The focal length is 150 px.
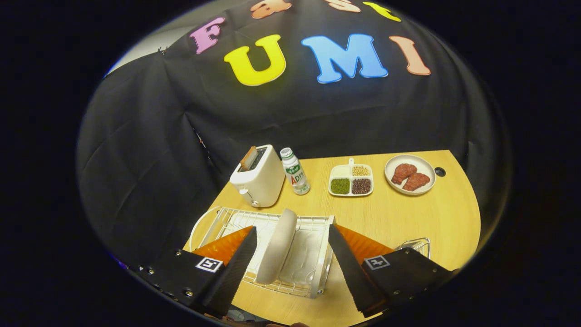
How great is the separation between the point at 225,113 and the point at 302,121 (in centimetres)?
43.5

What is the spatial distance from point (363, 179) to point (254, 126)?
616 millimetres

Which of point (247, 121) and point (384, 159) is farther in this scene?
point (247, 121)

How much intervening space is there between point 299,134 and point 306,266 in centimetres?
66.5

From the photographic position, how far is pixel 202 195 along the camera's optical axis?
3.003 feet

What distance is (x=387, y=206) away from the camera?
0.389 meters

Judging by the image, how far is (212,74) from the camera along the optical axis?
54.5 cm

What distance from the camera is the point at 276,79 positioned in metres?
0.563

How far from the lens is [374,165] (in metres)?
0.554

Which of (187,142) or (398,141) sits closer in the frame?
(398,141)

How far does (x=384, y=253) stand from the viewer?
7.7 centimetres

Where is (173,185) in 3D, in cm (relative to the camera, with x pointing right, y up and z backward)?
(-78.4, -11.6, -72.1)

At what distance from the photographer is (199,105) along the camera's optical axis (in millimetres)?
687

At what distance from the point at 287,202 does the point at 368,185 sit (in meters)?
0.300

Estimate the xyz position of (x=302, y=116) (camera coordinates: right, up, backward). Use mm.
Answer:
(37, 295, -680)

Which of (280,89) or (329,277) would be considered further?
(280,89)

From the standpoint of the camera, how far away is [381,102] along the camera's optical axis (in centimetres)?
54.2

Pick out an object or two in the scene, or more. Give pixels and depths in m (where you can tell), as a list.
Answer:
- basket (416, 246)
- small plastic bottle (295, 171): 0.465 m
- white toaster (259, 180): 0.452 m
- wire dish rack (213, 218)
- white plate (278, 245)
- wooden table (408, 218): 0.323 m
